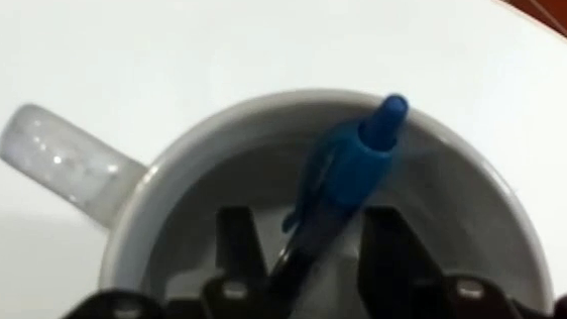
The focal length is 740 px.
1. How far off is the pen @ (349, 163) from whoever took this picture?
approximately 14.6 cm
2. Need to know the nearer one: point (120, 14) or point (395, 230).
point (395, 230)
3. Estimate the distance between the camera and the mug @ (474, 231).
approximately 16.3 cm
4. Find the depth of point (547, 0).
approximately 61.5 cm
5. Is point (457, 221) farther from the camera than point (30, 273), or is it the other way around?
point (30, 273)
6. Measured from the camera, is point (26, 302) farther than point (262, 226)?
yes
